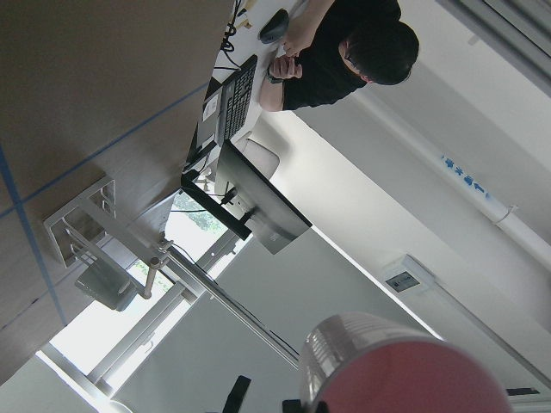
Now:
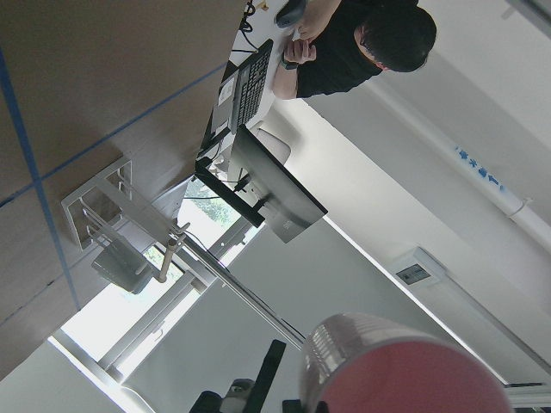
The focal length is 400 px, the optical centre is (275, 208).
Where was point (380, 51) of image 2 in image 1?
[365, 64]
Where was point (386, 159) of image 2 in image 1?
[373, 168]
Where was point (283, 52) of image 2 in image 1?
[268, 67]
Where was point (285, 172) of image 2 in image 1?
[270, 186]
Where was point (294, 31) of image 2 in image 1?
[279, 47]
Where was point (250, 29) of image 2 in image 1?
[231, 49]
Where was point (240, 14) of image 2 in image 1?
[221, 34]
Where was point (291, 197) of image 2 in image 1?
[276, 210]
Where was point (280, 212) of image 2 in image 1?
[266, 224]
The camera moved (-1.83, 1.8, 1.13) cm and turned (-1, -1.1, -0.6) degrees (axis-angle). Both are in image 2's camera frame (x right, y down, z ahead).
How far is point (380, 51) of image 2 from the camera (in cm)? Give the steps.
Match in image 1: (365, 64)
Lens distortion: small
Corrected for the turn = (365, 64) rotated by (1, 1.1, 0.6) degrees = (375, 56)
Shift in x = 375 − 380 = -5 px, too small to triangulate
Estimated depth ≈ 117.2 cm
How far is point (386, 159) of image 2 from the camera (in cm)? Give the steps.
Match in image 1: (373, 168)
Lens distortion: small
Corrected for the turn = (373, 168) rotated by (1, 1.1, 0.6) degrees = (382, 162)
Shift in x = 382 − 386 = -4 px, too small to triangulate
Estimated depth ≈ 235.4 cm
